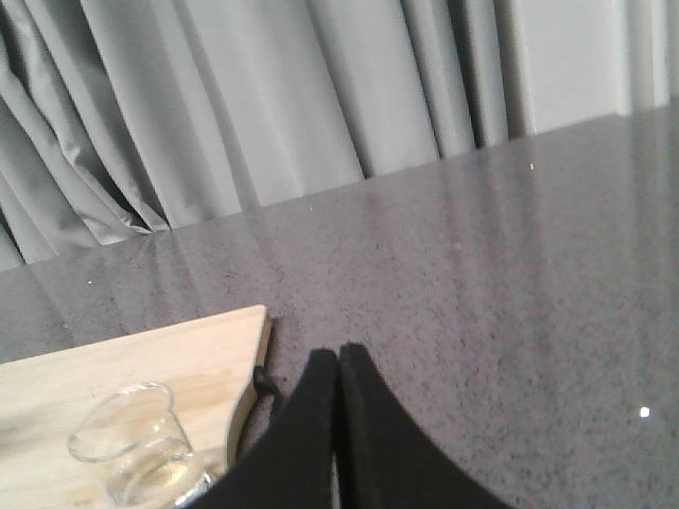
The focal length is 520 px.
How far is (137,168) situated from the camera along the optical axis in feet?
2.392

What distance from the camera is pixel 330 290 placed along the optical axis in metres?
0.472

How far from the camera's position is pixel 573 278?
1.281 feet

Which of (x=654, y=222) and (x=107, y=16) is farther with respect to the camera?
(x=107, y=16)

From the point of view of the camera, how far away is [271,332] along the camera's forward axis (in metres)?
0.431

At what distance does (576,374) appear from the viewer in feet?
0.990

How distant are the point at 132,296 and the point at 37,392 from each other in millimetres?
182

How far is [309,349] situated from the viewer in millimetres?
395

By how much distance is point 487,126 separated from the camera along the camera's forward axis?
28.59 inches

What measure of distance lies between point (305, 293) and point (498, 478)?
25.9 centimetres

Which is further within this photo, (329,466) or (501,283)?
(501,283)

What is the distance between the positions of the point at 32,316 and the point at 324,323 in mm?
380

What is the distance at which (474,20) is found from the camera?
2.198 ft

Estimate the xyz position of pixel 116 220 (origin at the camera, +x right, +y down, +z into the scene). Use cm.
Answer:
(-32.8, -3.3, 75.4)

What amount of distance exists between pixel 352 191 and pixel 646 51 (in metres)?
0.417

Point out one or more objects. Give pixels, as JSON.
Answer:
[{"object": "beaker", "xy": [133, 451]}]

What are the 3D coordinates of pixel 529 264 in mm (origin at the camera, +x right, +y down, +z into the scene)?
(151, 17, 423)

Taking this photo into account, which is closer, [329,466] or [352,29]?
[329,466]
